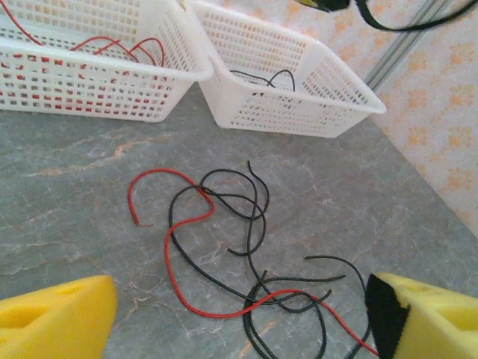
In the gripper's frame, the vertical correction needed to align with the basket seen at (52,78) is 4 centimetres up.
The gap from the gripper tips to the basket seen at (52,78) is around 31 centimetres.
